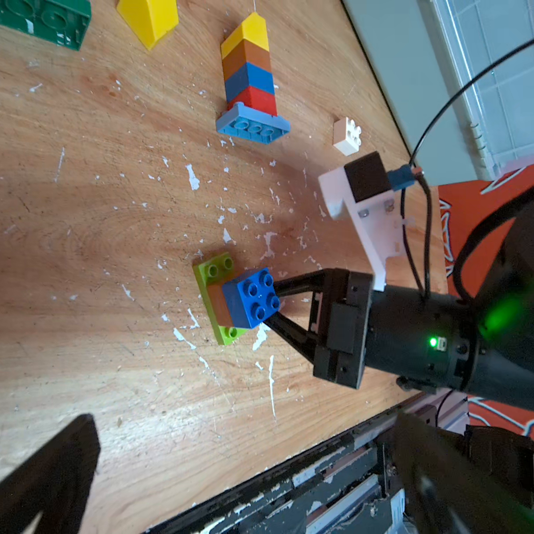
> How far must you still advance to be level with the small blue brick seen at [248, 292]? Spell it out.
twelve centimetres
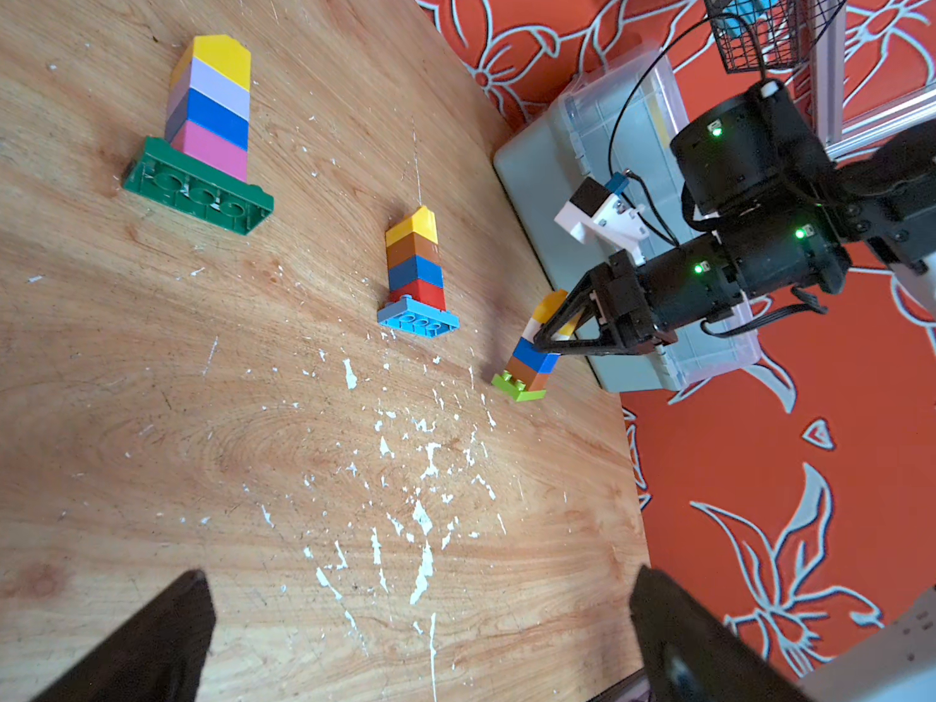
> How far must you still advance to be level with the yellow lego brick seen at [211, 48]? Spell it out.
twenty-one centimetres
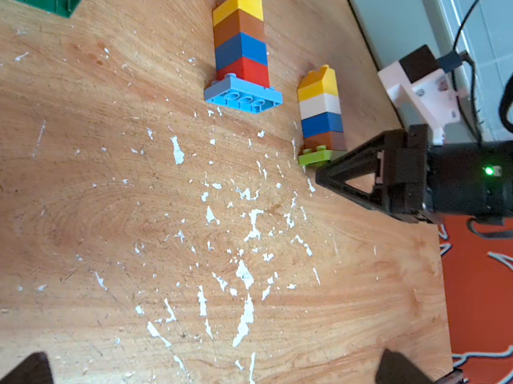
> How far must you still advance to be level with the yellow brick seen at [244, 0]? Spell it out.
twenty-four centimetres
